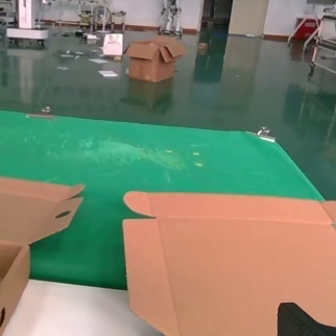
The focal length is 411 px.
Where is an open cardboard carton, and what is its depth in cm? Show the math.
Position in the image: (154, 59)
Edge pixels: (128, 58), (178, 58)
Apparent span = 178 - 128 = 50 px
Real span ~ 51.8 cm
Distance from the camera = focal length * real span / apparent span = 411 * 51.8 / 50 = 425.8 cm
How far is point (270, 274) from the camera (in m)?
0.438
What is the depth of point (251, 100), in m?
3.940
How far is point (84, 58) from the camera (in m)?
5.205
